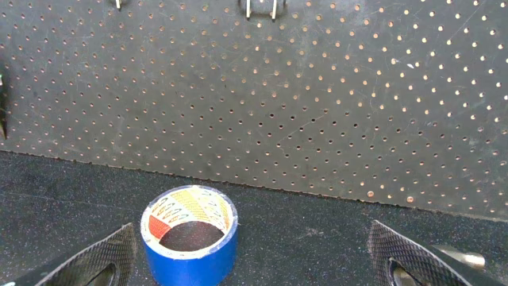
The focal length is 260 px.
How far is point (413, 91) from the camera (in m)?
0.29
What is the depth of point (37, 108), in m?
0.37
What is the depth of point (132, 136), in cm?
36.3
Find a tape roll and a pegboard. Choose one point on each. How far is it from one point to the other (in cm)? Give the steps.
Tape roll: at (191, 211), depth ≈ 30.1 cm
Pegboard: at (337, 100), depth ≈ 30.5 cm
Difference in the image plane ≈ 21.4 cm
Depth difference = 30.5 - 30.1 = 0.4 cm
Total distance = √(difference in the image plane² + depth difference²) = √(21.4² + 0.4²) = 21.4 cm
